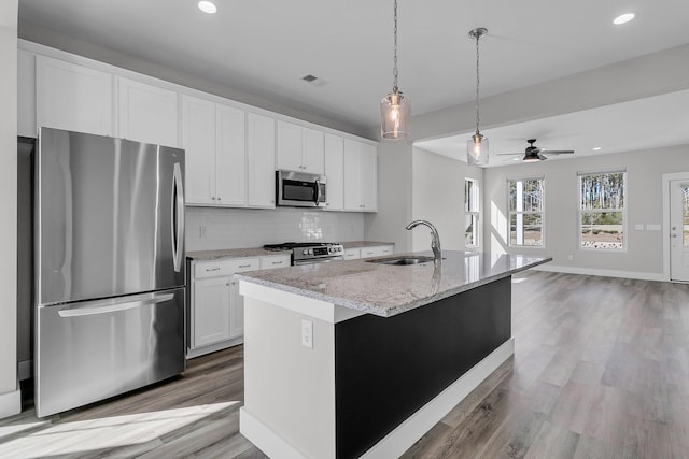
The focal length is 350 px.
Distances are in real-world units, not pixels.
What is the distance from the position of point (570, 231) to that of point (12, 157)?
9169 mm

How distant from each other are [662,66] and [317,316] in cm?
394

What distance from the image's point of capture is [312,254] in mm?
3973

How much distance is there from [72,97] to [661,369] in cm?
502

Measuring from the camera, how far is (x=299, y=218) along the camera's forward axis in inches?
188

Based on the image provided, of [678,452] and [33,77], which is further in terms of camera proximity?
[33,77]

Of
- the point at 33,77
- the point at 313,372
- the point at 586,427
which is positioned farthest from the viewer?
the point at 33,77

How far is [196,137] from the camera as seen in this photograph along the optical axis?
132 inches

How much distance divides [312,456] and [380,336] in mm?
621

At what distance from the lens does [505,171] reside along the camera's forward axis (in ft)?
28.8

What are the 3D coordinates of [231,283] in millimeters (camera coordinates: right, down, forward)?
(-1068, 511, 3361)

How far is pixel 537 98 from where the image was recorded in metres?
3.98

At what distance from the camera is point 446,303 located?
2312 millimetres

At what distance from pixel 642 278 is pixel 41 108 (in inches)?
372

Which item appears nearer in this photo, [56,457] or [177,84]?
[56,457]

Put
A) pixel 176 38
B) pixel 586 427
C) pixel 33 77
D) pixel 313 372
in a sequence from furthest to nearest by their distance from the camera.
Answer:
pixel 176 38, pixel 33 77, pixel 586 427, pixel 313 372

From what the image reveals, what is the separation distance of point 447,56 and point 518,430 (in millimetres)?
3050

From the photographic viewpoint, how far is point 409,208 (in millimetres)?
5281

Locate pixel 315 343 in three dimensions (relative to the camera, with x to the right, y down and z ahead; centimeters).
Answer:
(-13, 51, 159)

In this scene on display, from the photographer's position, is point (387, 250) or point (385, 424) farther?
point (387, 250)

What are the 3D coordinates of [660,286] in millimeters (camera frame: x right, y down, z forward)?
(5641, 1019, 6320)

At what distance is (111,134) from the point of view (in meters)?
2.82

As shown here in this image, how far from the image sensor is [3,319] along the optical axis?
2.18 m
